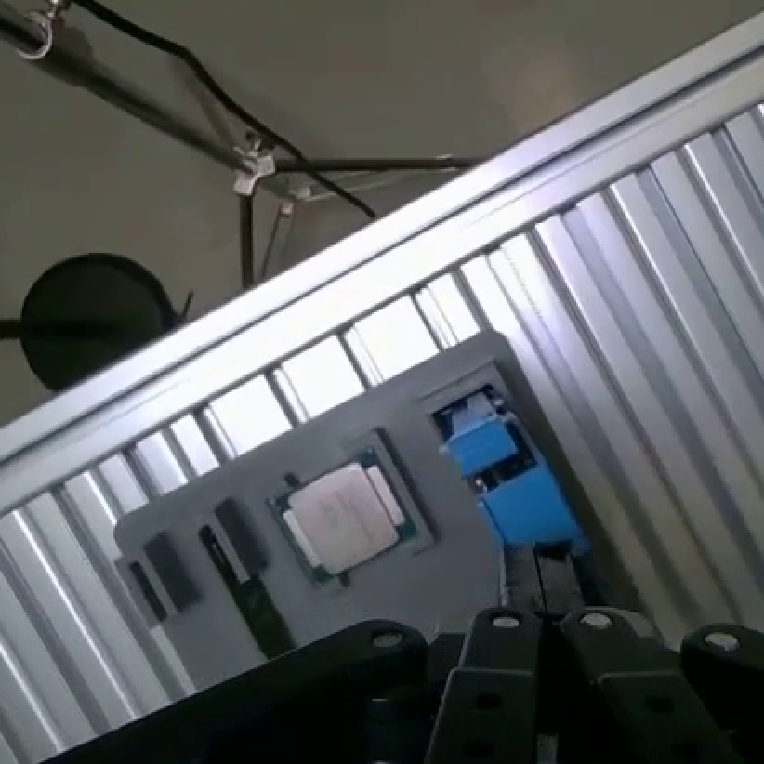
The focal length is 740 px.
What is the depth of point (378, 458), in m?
0.34
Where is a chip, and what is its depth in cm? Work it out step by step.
Location: (346, 513)
Endpoints: (296, 542), (392, 494)
Apparent size = sqrt((392 - 296)^2 + (542 - 494)^2) = 107 px
Physical size: about 5.0 cm
Distance from the camera = focal length * physical size / apparent size = 740 * 5.0 / 107 = 34.6 cm
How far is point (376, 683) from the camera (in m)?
0.11
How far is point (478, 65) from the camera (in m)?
1.18
